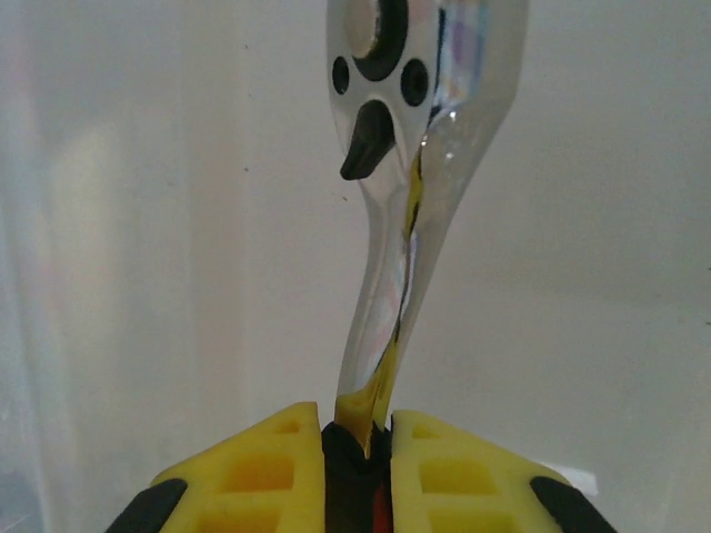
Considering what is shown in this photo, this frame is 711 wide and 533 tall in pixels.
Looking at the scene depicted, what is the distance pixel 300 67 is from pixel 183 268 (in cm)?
8.6

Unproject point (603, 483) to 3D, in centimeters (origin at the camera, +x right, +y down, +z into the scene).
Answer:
(6.9, 5.9, 11.8)

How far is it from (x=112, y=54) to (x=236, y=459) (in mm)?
158

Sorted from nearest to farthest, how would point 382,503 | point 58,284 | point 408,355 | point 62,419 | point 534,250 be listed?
point 382,503, point 534,250, point 408,355, point 58,284, point 62,419

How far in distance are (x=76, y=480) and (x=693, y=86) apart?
0.308 m

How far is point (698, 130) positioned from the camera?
0.095 m

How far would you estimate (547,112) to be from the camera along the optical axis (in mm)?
106

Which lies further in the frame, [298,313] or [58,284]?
[58,284]

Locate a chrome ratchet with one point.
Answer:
(389, 222)

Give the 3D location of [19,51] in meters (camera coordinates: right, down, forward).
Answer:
(-0.138, -0.090, 0.181)

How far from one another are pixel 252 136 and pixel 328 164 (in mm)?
30

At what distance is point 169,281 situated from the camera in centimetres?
17.2

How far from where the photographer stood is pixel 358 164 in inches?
2.69

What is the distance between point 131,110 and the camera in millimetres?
161

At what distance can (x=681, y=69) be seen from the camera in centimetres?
9.4

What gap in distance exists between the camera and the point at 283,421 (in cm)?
8.2

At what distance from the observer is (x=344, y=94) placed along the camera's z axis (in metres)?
0.069

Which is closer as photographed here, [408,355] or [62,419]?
[408,355]
